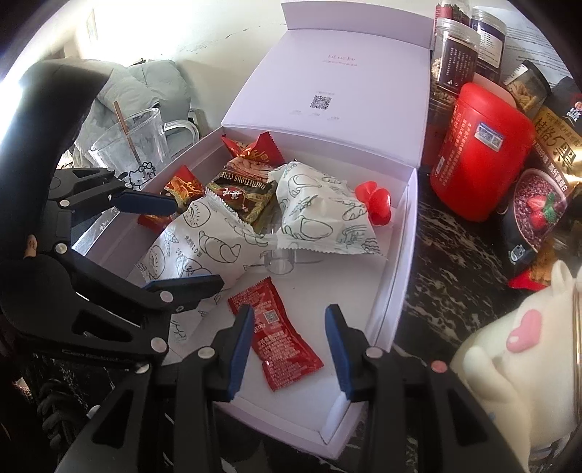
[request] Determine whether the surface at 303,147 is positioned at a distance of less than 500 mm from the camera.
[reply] Yes.
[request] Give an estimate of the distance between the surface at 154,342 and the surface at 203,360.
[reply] 2.4 cm.
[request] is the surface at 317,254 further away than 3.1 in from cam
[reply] Yes.
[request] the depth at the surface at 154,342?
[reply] 7.5 cm.
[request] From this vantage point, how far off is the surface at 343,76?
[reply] 19.2 cm.
